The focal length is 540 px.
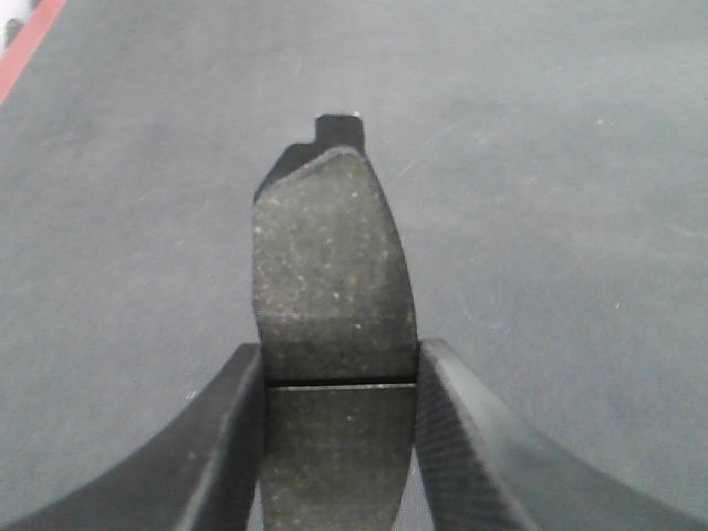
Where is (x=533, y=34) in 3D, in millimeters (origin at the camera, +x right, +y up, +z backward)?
(228, 246, -654)

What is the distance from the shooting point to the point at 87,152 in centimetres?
55.4

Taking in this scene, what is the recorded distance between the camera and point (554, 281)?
0.410 m

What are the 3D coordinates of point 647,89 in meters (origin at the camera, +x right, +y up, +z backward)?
(0.313, 0.157, -0.565)

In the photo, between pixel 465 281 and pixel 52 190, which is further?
pixel 52 190

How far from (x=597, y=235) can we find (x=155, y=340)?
35.0 centimetres

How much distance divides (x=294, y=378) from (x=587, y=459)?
27.4 cm

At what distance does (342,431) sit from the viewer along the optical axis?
0.122m

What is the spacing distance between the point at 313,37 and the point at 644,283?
1.566ft

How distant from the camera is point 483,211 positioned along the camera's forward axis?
46.2 cm

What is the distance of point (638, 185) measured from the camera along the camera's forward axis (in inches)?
18.56

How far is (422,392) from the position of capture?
117 mm

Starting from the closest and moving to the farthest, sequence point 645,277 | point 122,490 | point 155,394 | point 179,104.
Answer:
point 122,490 < point 155,394 < point 645,277 < point 179,104

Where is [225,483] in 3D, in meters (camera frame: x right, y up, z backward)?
(-0.017, -0.035, -0.080)

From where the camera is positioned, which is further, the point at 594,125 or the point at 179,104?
the point at 179,104

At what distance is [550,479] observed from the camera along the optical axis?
70mm

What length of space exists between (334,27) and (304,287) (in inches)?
25.38

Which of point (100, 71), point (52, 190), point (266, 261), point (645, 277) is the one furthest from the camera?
point (100, 71)

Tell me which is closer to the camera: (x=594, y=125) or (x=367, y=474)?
(x=367, y=474)

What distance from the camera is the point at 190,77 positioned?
0.637 m

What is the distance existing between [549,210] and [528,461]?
16.29 inches

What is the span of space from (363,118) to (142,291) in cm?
27.8

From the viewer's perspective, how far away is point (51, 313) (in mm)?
421
